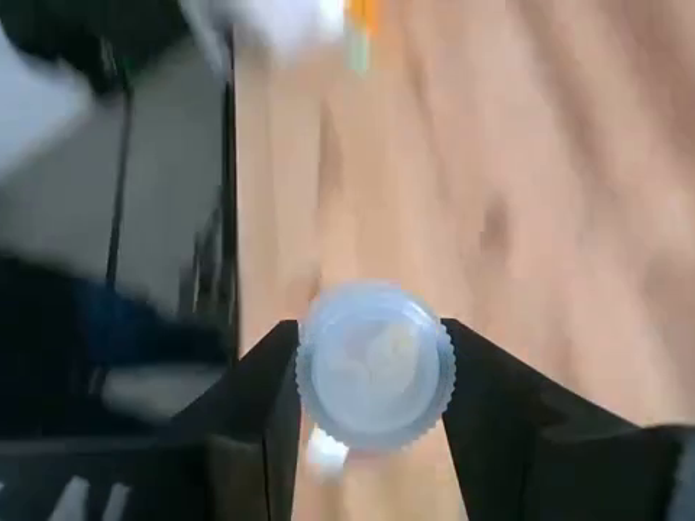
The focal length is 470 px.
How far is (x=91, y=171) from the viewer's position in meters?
2.353

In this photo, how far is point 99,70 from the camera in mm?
696

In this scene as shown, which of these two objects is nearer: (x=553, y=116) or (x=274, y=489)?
(x=274, y=489)

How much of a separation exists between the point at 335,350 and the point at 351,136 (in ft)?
1.248

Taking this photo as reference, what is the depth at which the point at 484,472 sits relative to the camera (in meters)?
0.077

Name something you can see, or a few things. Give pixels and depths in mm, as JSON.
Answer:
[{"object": "ribbed white round cap", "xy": [374, 363], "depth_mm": 89}]

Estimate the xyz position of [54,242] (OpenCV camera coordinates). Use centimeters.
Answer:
(-150.0, -9.3, 232.5)

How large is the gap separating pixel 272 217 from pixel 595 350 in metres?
0.303

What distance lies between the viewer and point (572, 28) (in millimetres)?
362

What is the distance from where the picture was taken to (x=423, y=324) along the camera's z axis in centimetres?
9.1

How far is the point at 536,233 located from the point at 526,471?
28.8 cm

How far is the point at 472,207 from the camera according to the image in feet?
1.176

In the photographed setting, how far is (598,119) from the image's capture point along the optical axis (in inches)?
12.98

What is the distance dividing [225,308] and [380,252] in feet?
0.566

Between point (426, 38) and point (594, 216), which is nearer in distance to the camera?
point (594, 216)

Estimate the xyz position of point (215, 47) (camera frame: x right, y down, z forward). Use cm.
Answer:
(-17.0, -27.3, 59.1)

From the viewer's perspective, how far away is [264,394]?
7.0 cm

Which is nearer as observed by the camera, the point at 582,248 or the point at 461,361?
the point at 461,361
